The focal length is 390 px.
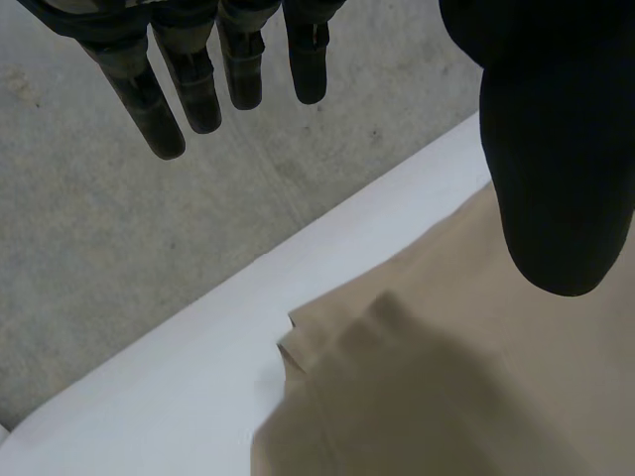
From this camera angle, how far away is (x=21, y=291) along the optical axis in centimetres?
58.1

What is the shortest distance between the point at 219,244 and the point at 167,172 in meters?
0.146

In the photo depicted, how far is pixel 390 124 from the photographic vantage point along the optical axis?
0.750 m

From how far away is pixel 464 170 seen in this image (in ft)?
2.019

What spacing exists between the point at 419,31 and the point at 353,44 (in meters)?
0.144

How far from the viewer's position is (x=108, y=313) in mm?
626

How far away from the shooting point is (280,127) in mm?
679

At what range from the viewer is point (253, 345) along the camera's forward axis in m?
0.472

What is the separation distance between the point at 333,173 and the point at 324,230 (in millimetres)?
123

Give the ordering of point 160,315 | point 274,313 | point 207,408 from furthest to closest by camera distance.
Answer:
point 160,315 → point 274,313 → point 207,408

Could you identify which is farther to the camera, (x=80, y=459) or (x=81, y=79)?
(x=81, y=79)

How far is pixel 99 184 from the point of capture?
0.595 metres

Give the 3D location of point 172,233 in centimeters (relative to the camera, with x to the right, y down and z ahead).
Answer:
(-24.2, -1.3, 64.3)

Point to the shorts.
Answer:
(446, 377)

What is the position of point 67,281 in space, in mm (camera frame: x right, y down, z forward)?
(-389, 62, 600)

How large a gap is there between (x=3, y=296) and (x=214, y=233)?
320mm

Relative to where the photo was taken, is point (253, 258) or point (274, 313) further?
point (253, 258)

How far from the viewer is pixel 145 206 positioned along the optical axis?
622 mm
